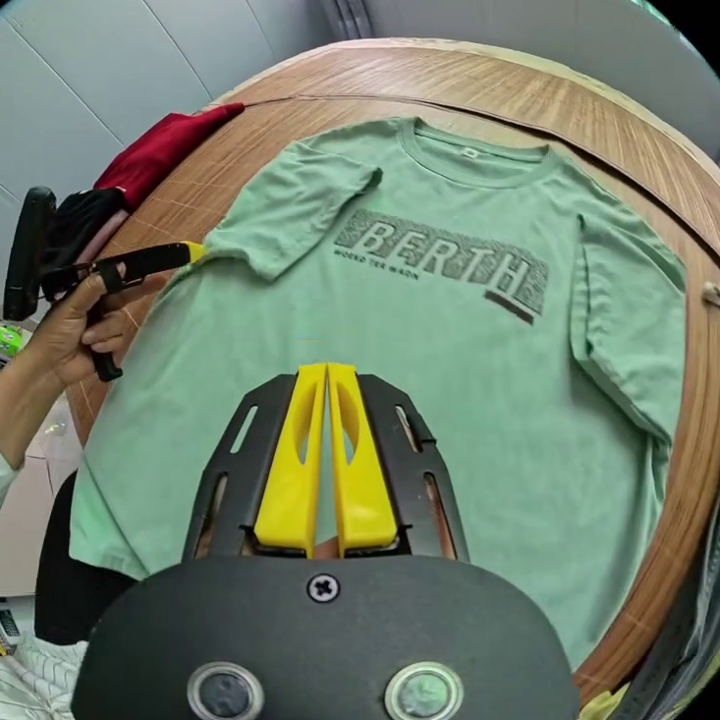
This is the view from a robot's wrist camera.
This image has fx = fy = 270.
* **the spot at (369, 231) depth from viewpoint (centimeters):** 30.4
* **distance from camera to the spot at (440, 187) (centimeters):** 31.2
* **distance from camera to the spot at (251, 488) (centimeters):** 6.4
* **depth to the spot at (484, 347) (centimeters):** 23.4
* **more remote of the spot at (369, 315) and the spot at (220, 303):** spot at (220, 303)
